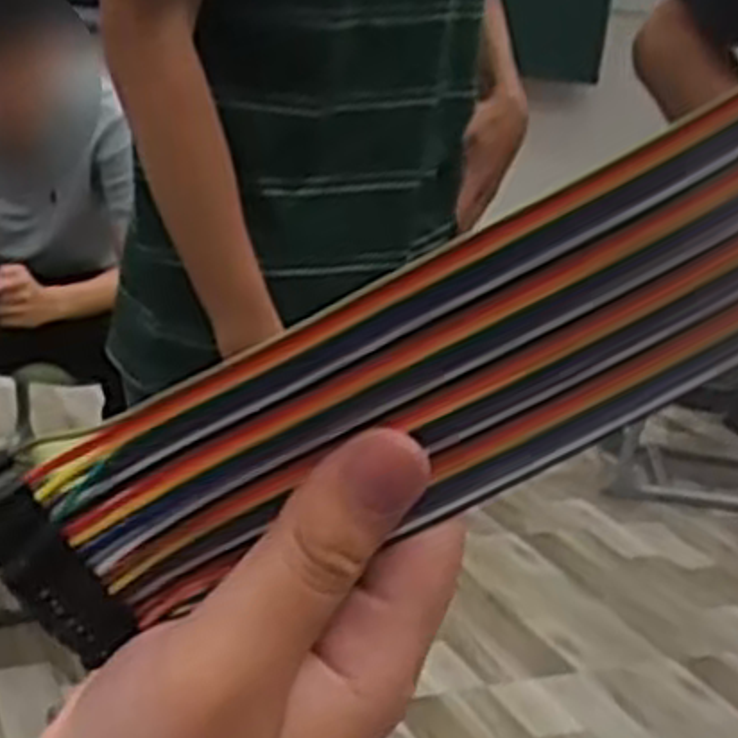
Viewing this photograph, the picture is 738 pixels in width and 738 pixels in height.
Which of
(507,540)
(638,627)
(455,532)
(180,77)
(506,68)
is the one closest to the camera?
(455,532)

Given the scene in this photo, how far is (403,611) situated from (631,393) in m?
0.067

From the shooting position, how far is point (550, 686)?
7.108ft

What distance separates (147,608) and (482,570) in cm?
229.8

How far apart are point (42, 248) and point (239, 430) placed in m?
2.029

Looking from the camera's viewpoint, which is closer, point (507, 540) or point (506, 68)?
point (506, 68)

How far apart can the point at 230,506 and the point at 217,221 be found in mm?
749

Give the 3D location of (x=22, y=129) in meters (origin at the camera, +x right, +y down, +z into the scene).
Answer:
(-0.563, -0.385, 2.087)

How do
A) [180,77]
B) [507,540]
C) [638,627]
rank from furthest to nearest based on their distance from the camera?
[507,540]
[638,627]
[180,77]

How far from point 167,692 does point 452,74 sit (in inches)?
35.66

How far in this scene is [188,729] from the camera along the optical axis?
0.229 m

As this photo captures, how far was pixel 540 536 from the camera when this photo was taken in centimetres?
265.3

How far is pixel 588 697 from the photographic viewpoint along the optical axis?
7.037 feet

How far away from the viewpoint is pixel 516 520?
8.792 feet

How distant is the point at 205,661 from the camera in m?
0.230

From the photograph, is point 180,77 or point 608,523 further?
point 608,523

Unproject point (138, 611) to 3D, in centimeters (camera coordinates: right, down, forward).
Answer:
(-4.7, 5.0, 25.4)

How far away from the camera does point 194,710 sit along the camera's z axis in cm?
22.9

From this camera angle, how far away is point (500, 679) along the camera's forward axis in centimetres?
210.5

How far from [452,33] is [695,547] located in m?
1.940

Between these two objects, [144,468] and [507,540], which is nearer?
[144,468]

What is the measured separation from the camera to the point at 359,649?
0.248 meters

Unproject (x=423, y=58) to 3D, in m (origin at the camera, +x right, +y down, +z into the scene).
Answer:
(0.044, -0.249, 1.035)
